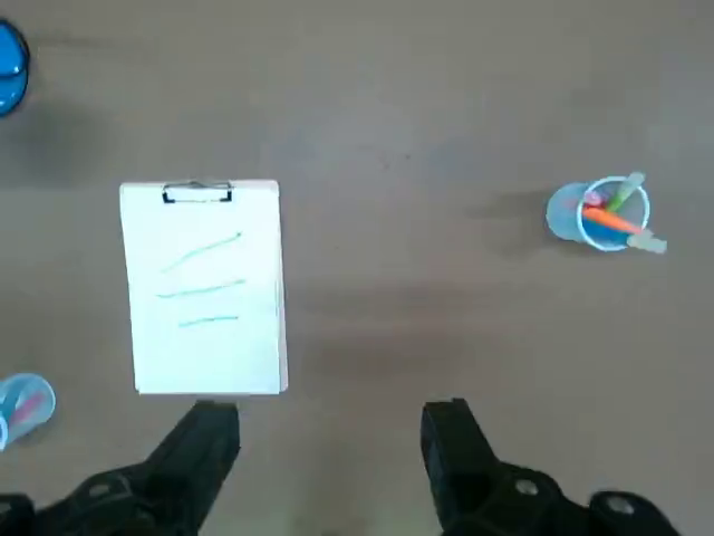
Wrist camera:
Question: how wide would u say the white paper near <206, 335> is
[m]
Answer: 0.223 m

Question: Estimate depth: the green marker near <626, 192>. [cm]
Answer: 51.7 cm

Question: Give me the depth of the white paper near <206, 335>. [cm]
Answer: 63.0 cm

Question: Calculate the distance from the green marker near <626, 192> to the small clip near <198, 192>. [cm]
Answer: 55.2 cm

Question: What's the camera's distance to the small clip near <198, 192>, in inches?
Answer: 23.5 in

